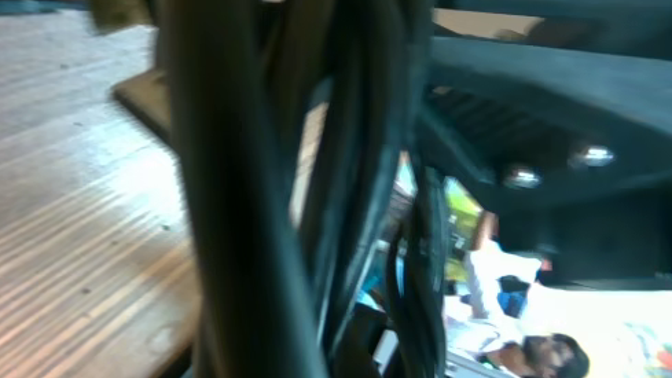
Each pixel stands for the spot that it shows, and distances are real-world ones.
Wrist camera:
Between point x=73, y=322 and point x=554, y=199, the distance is two hundred ninety-nine millimetres.
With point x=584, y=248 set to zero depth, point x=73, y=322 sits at one hundred fifty millimetres.
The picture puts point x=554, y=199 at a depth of one hundred twenty-eight millimetres.
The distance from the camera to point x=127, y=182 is two hundred ninety-four millimetres.
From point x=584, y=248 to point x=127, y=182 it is two hundred sixty-eight millimetres.
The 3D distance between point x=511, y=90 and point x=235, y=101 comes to sixty-eight millimetres.
